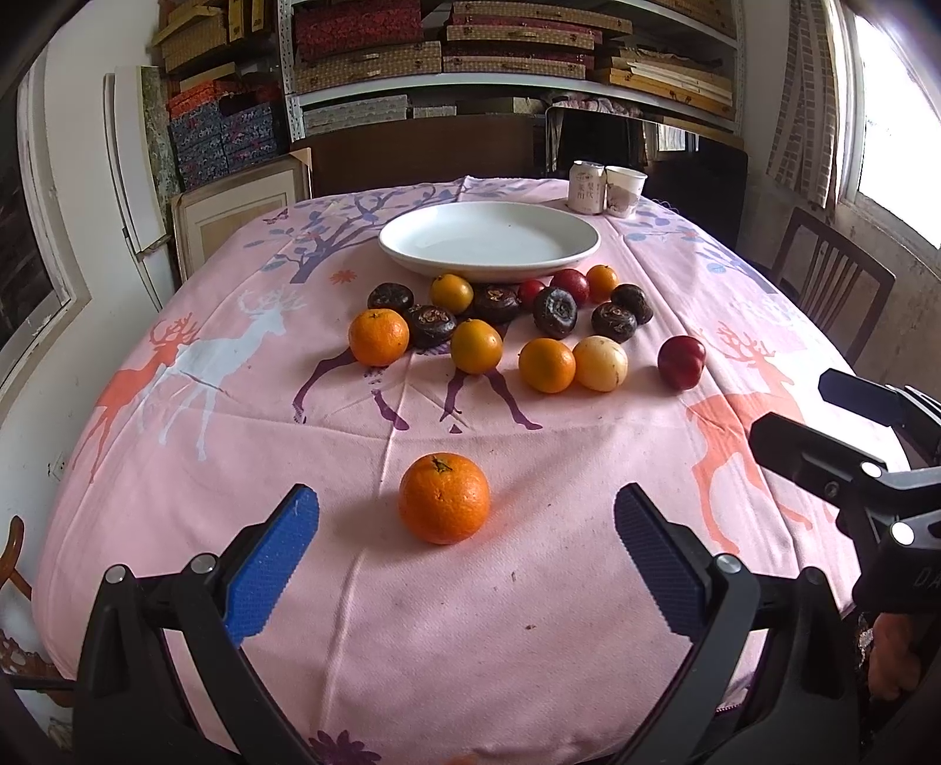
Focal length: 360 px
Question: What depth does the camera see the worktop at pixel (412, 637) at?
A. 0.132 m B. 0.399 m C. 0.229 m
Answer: A. 0.132 m

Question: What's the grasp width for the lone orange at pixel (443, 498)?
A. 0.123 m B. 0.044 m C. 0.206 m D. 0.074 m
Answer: B. 0.044 m

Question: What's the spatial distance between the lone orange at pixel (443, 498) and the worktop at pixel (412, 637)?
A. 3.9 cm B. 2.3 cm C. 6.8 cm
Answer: C. 6.8 cm

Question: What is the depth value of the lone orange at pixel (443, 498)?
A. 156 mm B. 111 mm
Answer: A. 156 mm

